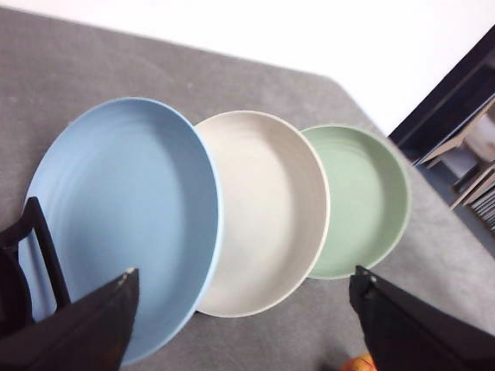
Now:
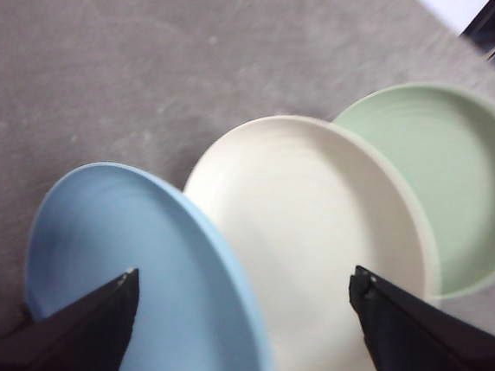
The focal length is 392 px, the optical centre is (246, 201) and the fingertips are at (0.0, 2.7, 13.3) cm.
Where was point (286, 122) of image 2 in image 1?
[249, 118]
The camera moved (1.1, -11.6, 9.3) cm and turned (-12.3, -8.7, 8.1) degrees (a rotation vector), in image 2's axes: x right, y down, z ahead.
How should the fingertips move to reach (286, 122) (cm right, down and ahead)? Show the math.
Match in image 1: (249, 118)
Lens distortion: small
Corrected for the turn = (249, 118) rotated by (12.3, 8.7, -8.1) degrees = (292, 19)
Shift in y = 19 − 122 = -103 px
Pixels from centre = 19 − 201 = -182 px
Depth = (focal length × move down − pixels from centre × move ahead) / shift = (392 × (-11.6) − (-182) × 9.3) / (-103) = (-4547.2 − (-1692.6)) / (-103) = -2854.6 / (-103) = 27.7 cm
Right of the camera = (x − centre x) × depth / focal length = (286 − 246) × 27.7 / 392 = 2.8 cm
Down from the camera = (y − centre y) × depth / focal length = (122 − 201) × 27.7 / 392 = -5.6 cm
Offset = (right, down, depth) − fingertips = (2.8, -5.6, 27.7) − (0.0, 2.7, 13.3) = (2.8, -8.3, 14.4) cm
Is that point where the fingertips would close? no
